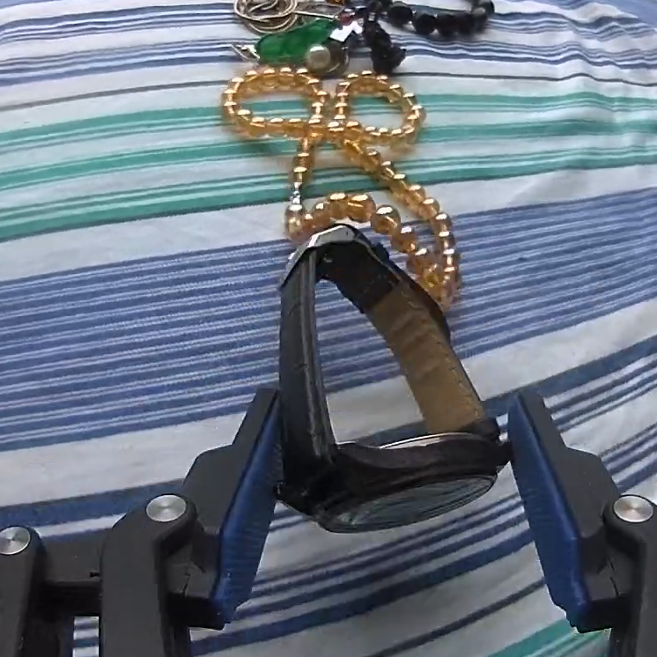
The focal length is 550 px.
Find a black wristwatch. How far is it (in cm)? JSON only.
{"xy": [349, 487], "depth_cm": 8.6}
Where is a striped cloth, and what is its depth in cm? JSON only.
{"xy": [31, 312], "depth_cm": 13.2}
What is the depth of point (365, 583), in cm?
12.3
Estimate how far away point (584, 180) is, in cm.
23.1
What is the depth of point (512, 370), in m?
0.17
